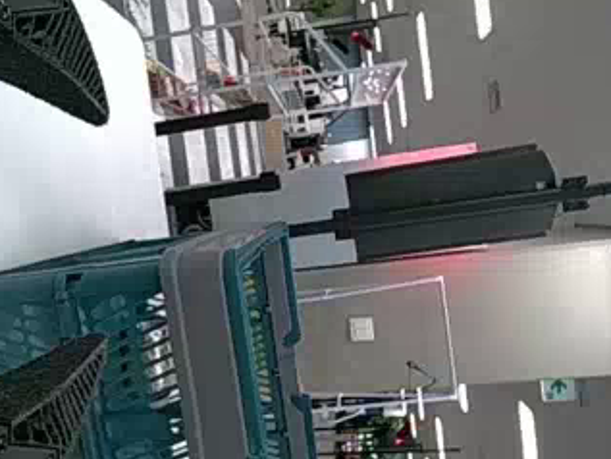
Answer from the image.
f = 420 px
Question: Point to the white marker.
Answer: I don't see a white marker.

Question: Figure out whether the crate at x=189, y=355 or point x=581, y=317 is nearer the camera.
Answer: the crate at x=189, y=355

